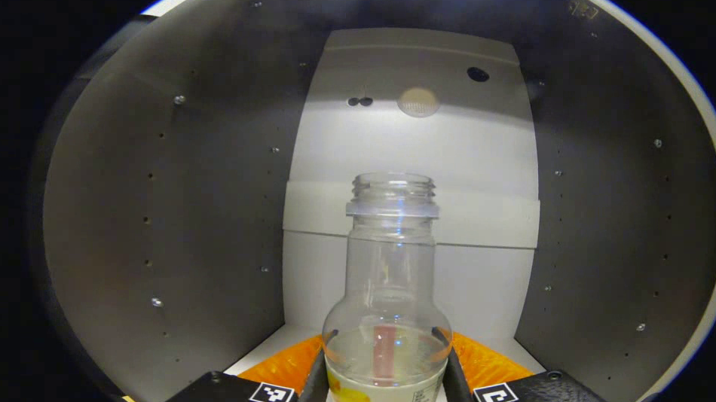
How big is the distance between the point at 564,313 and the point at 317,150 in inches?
15.89

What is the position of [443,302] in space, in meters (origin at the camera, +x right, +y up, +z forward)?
(0.109, -0.150, 0.273)

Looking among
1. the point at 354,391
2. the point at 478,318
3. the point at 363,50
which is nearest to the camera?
the point at 354,391

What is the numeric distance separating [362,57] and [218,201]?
1.111ft

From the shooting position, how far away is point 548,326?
194 mm

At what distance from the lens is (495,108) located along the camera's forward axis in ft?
1.007

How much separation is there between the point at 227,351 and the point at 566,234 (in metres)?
0.437

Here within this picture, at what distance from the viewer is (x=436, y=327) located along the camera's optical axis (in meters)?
0.085

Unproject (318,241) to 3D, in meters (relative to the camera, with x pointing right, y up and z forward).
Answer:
(-0.054, -0.060, 0.315)

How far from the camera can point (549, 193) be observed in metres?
0.251

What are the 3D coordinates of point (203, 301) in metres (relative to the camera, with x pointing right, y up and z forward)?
(-0.159, -0.104, 0.184)

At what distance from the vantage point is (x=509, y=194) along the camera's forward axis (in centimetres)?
28.3

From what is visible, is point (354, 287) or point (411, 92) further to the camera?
point (411, 92)

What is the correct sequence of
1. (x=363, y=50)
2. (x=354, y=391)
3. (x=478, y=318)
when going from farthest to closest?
(x=363, y=50) → (x=478, y=318) → (x=354, y=391)

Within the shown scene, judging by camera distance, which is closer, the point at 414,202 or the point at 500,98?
the point at 414,202

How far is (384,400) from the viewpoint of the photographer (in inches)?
2.81

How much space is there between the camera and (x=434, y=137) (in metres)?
0.310

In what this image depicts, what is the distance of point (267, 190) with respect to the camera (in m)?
0.304

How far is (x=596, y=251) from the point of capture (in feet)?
0.493

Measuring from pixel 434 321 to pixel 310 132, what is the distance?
1.057 ft

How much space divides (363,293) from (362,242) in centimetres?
2.5

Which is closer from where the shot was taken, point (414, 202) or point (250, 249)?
point (414, 202)

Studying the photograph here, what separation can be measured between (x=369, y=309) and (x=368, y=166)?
24.9cm
